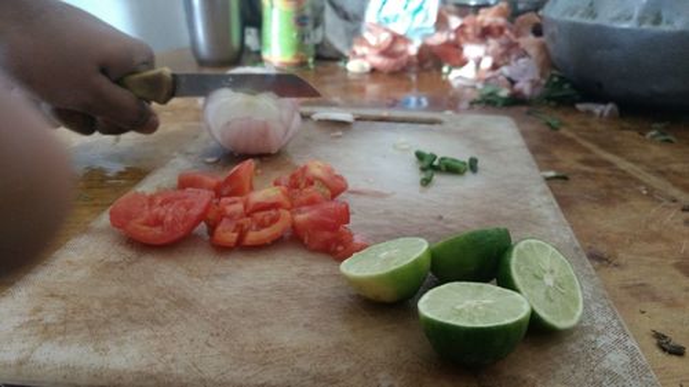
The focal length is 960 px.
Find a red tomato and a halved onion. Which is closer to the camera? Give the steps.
Red tomato: pixel (160, 215), depth ≈ 55.6 cm
Halved onion: pixel (251, 121), depth ≈ 67.0 cm
Depths: 55.6 < 67.0
Closer: red tomato
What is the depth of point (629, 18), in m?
0.762
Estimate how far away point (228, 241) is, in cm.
54.5
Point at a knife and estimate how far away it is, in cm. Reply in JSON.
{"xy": [211, 81], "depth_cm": 68.3}
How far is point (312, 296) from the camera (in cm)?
50.5
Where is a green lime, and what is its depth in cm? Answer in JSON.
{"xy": [473, 321], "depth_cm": 44.1}
